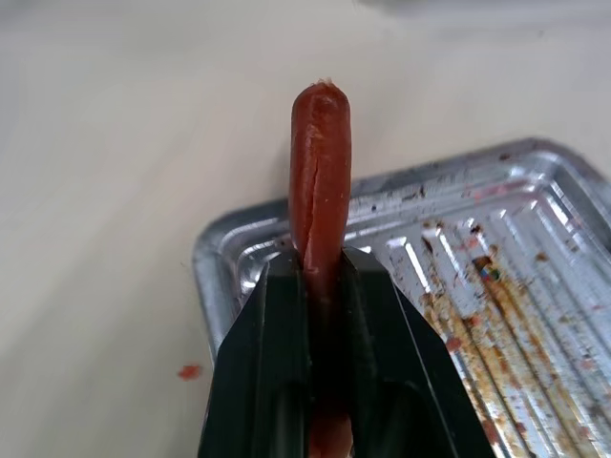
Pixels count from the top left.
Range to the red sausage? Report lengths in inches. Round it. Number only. 3
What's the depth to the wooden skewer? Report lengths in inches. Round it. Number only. Can't see any wooden skewer.
